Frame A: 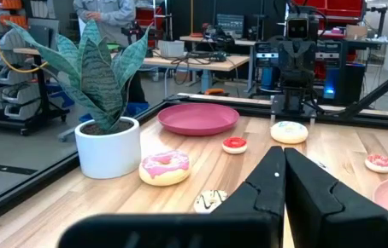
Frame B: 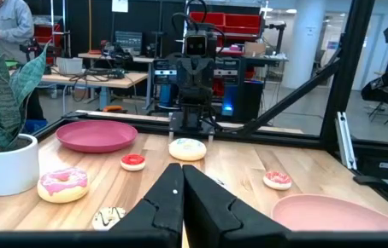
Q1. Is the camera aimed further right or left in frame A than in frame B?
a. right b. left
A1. b

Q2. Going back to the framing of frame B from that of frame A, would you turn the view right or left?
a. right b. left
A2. a

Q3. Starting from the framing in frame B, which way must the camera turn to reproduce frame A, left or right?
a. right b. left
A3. b

